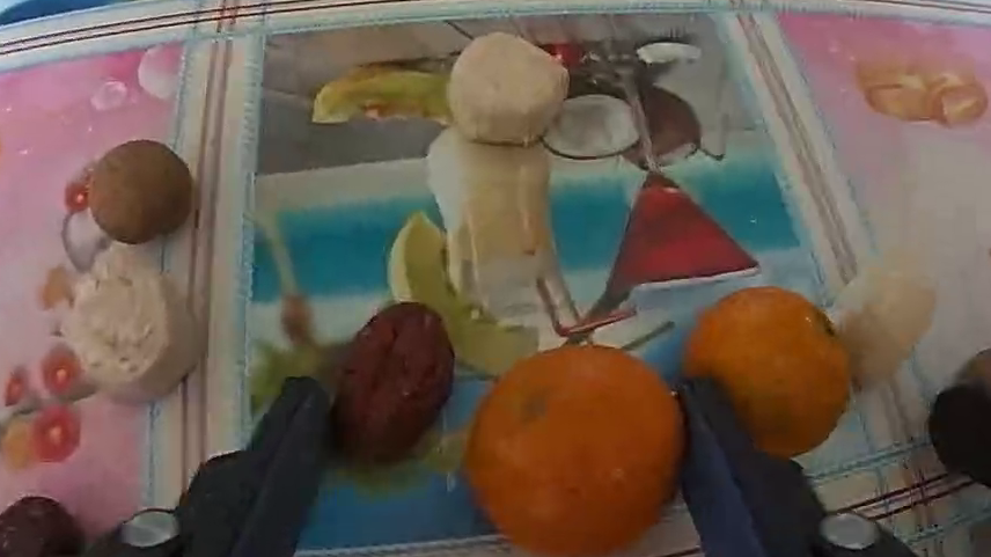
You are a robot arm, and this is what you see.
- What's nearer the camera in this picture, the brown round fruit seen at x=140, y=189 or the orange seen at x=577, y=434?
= orange
